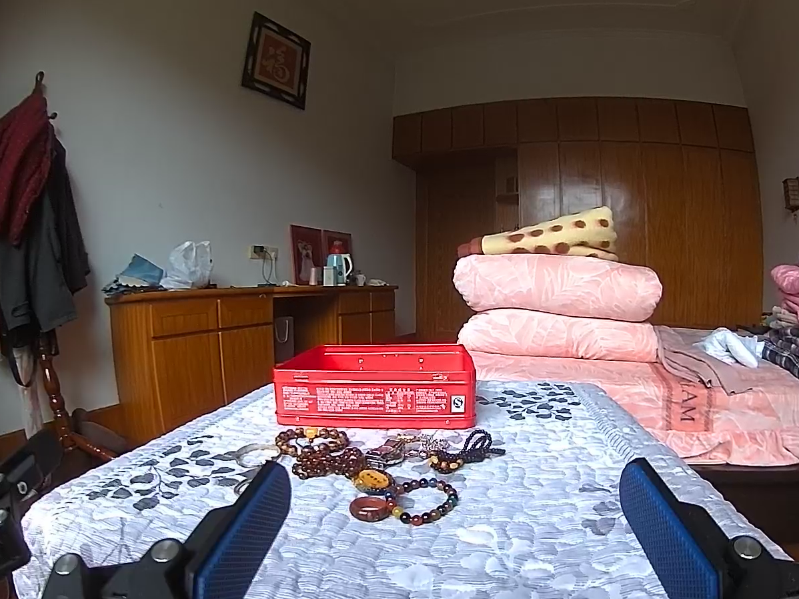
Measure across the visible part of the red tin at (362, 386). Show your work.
True size ≈ 24.1 cm
Endpoints: (273, 386), (475, 386)
Size in pixels = 475 − 273 = 202 px
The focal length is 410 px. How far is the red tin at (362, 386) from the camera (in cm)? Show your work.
Distance from the camera = focal length × true size ÷ size in pixels = 410 × 24.1 ÷ 202 = 48.9 cm
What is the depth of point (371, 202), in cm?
373.7
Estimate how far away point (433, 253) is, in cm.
451.8
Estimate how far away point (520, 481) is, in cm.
33.4
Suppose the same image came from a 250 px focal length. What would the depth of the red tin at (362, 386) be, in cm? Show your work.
Distance from the camera = focal length × true size ÷ size in pixels = 250 × 24.1 ÷ 202 = 29.8 cm
